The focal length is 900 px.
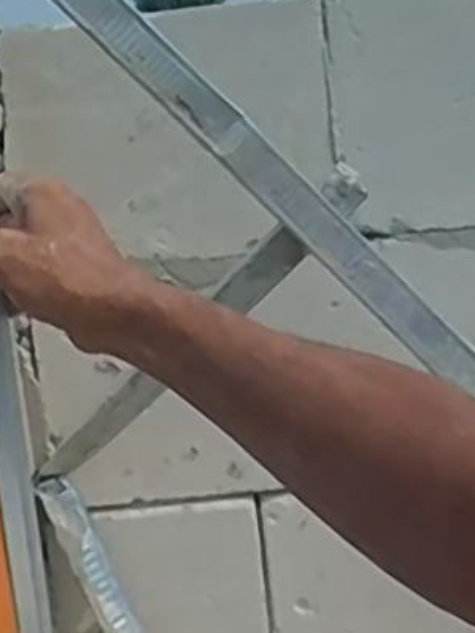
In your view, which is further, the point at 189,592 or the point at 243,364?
the point at 189,592

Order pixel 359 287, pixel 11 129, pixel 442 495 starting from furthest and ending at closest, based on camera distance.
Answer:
pixel 11 129 > pixel 359 287 > pixel 442 495

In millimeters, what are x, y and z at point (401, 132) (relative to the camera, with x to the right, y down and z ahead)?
(129, -146, 718)

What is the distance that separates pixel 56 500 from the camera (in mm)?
750

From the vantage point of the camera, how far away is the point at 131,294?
446mm

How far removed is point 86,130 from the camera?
0.697m

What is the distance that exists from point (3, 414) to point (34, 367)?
0.708 ft

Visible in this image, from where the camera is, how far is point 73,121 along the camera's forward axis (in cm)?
69.5

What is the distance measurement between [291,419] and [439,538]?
76mm

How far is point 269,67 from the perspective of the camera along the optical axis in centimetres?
68.8

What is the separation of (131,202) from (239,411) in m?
0.335

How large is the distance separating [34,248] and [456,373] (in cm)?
32.7

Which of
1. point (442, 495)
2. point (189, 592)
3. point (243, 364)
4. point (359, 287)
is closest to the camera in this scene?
point (442, 495)

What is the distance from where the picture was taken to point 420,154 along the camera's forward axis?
72.4cm

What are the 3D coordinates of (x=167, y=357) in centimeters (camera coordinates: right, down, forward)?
(-3.4, 2.0, 44.1)

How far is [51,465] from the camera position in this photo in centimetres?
74.2

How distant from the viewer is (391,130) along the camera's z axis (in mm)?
717

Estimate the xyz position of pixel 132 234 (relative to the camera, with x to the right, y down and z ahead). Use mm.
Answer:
(-84, -66, 723)

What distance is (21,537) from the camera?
553 mm

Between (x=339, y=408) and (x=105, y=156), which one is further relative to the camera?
(x=105, y=156)

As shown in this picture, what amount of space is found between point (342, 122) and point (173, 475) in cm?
32.6

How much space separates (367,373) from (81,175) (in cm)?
38.0

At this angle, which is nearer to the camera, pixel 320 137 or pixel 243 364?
pixel 243 364
